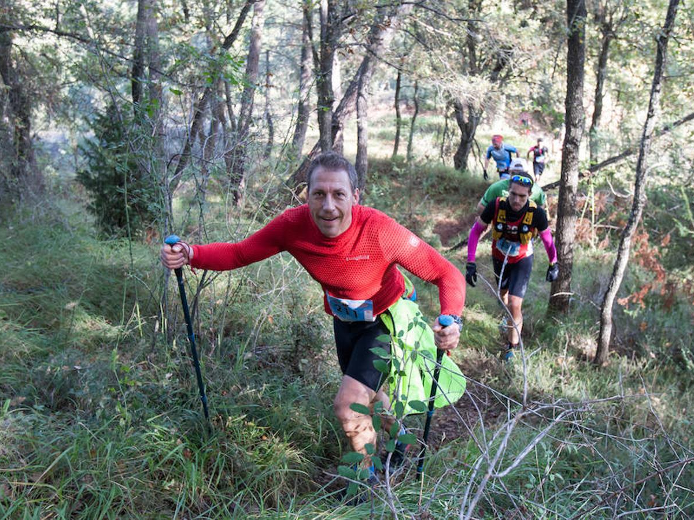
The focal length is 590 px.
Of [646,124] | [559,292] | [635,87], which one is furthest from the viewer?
[635,87]

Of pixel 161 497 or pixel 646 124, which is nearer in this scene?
pixel 161 497

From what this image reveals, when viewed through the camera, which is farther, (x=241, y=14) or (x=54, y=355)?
(x=241, y=14)

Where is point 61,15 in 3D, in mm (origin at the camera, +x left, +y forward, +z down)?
(4985, 10415, -4279)

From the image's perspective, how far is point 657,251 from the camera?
7397 millimetres

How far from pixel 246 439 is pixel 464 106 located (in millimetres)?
10414

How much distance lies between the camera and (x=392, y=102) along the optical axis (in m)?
36.0

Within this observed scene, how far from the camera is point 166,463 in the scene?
323 centimetres

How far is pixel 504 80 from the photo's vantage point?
569 inches

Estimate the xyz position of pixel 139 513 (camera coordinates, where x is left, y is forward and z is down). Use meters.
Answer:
(1.00, 2.85, 1.22)

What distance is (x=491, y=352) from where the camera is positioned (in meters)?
6.19

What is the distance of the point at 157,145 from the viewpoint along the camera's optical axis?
435 centimetres

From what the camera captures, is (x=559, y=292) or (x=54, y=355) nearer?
(x=54, y=355)

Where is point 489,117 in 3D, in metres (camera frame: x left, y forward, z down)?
(-2.87, 11.79, -2.86)

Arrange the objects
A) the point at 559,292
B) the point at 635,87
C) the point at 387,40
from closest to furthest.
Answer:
the point at 559,292
the point at 387,40
the point at 635,87

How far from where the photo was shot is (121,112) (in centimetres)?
537

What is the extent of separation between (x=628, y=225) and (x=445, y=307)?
10.4ft

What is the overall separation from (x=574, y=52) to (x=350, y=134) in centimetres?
2164

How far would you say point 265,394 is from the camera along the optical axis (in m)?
4.02

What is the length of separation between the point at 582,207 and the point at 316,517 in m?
10.5

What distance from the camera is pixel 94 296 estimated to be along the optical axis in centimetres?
538

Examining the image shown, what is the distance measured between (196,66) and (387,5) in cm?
302

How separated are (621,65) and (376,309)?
40.5 ft
